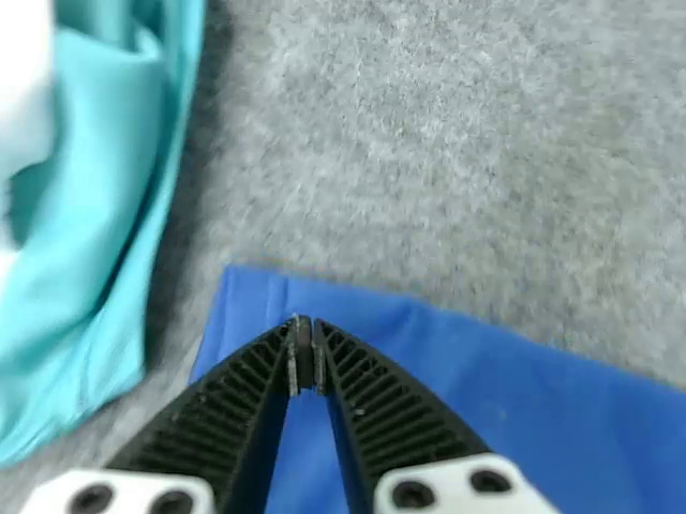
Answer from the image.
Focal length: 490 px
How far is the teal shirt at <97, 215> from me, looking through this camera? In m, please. Approx. 0.131 m
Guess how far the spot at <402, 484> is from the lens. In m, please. Approx. 0.074 m
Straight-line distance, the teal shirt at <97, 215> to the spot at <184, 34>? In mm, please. Approx. 55 mm
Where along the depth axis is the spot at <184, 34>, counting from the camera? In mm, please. Approx. 135 mm
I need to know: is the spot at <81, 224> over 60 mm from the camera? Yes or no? Yes
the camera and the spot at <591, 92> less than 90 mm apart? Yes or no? No
